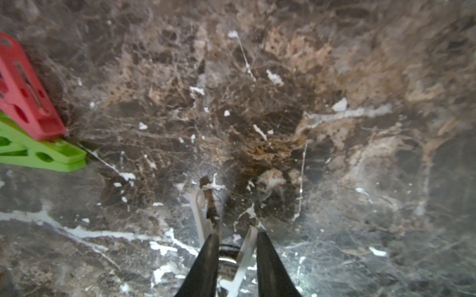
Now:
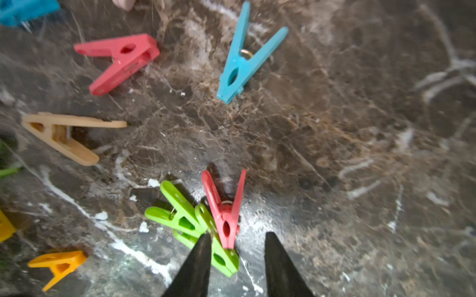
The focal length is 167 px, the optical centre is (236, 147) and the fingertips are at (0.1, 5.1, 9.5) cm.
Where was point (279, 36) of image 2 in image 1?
out of view
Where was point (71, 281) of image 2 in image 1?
out of view
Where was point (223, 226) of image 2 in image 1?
[16, 112]
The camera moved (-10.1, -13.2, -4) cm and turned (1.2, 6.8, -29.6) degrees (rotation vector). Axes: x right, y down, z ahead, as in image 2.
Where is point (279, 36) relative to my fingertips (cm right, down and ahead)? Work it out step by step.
Match in image 1: out of view, so can't triangulate
Depth: about 9.8 cm
Right of the camera: about 2.5 cm
Down from the camera: about -6.1 cm
From the fingertips = (right, down, depth) - fingertips = (2.5, -6.1, 9.8) - (0.1, 5.1, 9.5) = (2.4, -11.2, 0.3) cm
Between the fingers? no
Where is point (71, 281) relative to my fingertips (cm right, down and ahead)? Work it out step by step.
Match in image 1: out of view, so can't triangulate
Depth: about 16.0 cm
Right of the camera: about -15.9 cm
Down from the camera: about 12.0 cm
From the fingertips = (right, down, depth) - fingertips = (-15.9, 12.0, 16.0) - (0.1, 5.1, 9.5) = (-16.0, 6.9, 6.5) cm
Between the fingers? no
